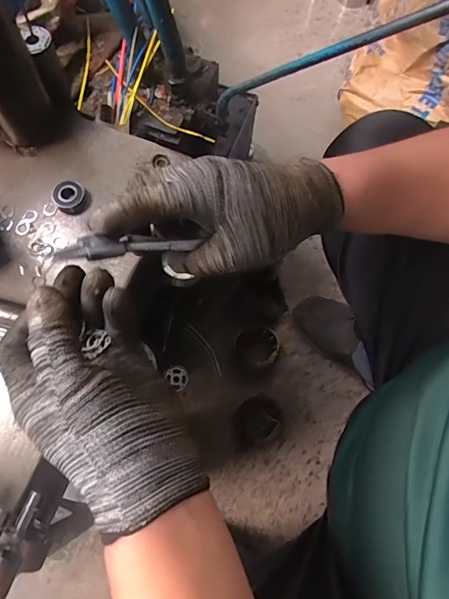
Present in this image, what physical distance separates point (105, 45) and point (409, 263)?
54.1 cm

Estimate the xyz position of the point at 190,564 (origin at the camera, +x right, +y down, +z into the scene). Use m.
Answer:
(-0.017, 0.135, 0.222)

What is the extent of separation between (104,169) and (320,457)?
627mm

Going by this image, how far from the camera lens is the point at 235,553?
25.1 cm

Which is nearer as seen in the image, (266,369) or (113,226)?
(113,226)

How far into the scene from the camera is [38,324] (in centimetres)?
23.5

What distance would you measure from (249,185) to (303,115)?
850 mm

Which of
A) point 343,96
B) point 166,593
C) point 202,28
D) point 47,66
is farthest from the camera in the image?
point 202,28

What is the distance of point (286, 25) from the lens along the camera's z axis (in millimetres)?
1147

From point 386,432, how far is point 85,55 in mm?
656

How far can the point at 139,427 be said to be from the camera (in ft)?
0.743

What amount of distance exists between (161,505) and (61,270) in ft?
0.513

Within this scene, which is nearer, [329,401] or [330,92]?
[329,401]

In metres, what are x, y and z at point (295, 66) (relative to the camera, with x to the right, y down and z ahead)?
(0.079, -0.261, 0.475)

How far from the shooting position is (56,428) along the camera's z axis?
218mm

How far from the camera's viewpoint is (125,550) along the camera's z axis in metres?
0.217

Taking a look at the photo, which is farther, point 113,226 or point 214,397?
point 214,397

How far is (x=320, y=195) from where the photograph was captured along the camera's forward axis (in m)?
0.305

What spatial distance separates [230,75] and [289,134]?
27.5 centimetres

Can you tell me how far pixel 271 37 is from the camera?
1.133 m

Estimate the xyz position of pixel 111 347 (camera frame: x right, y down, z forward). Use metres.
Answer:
(-0.076, 0.032, 0.287)

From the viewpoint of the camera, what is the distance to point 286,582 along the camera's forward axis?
0.412m

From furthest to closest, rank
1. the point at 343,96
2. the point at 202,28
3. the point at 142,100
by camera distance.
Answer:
the point at 202,28 > the point at 343,96 > the point at 142,100
